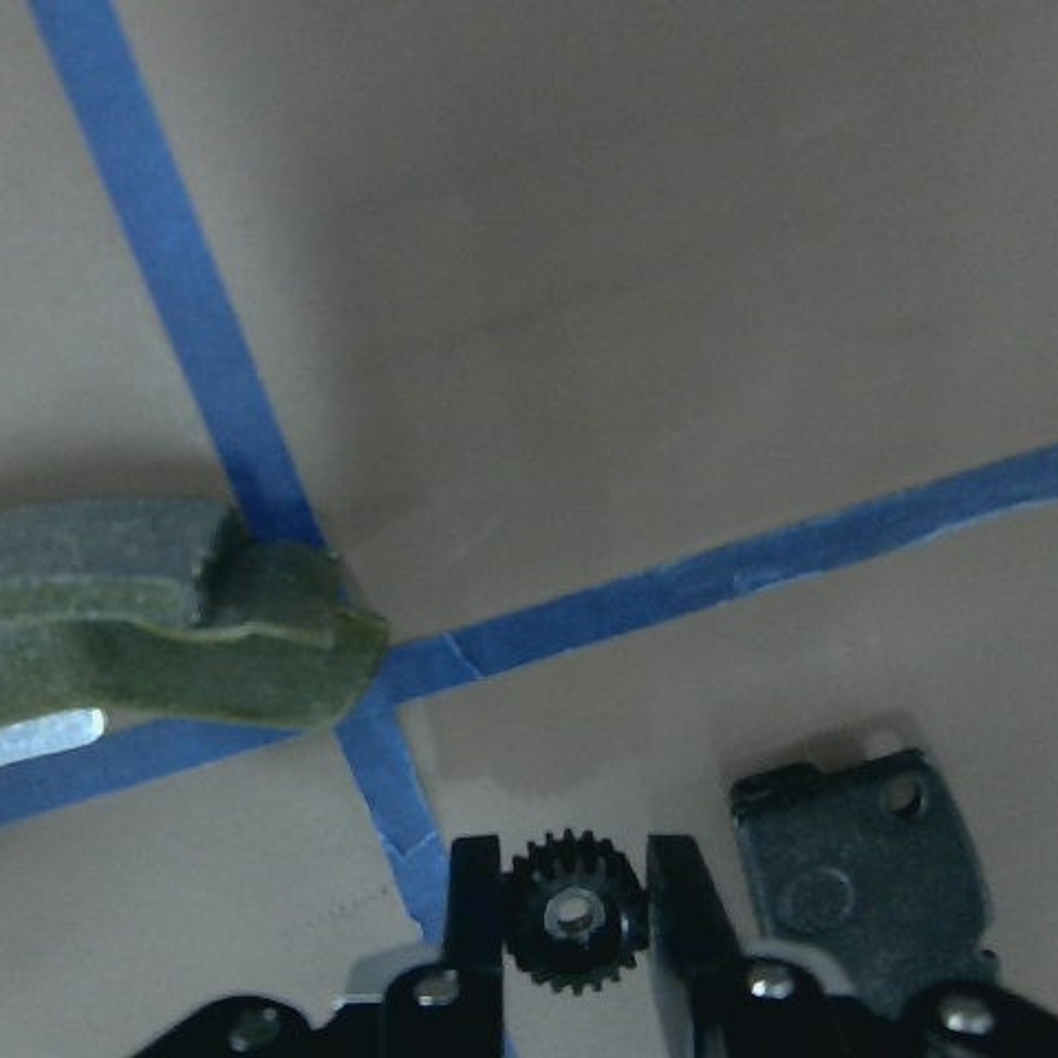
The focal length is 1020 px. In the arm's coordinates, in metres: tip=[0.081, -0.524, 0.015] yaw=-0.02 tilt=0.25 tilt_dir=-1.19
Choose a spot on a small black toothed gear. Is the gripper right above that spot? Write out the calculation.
Small black toothed gear: pixel (571, 942)
Going straight down, the gripper lands at: (572, 898)
Error right in the image ≈ -0.002 m
Error up in the image ≈ 0.000 m
Image right, in the arm's axes = (cos(yaw), sin(yaw)) = (cos(-0.02), sin(-0.02)) = (1.000, -0.020)
Image up, in the arm's axes = (-sin(yaw), cos(yaw)) = (0.020, 1.000)
Move = error right × image right + error up × image up = -0.002 × (1.000, -0.020) + 0.000 × (0.020, 1.000) = (-0.002, 0.000) m
Goal = tip + move = (0.081, -0.524) + (-0.002, 0.000) = (0.079, -0.524) m
Distance to move = √((-0.002)² + 0.000²) = 0.002 m
Lined up (within 0.02 m)? 0.002 < 0.02, so yes
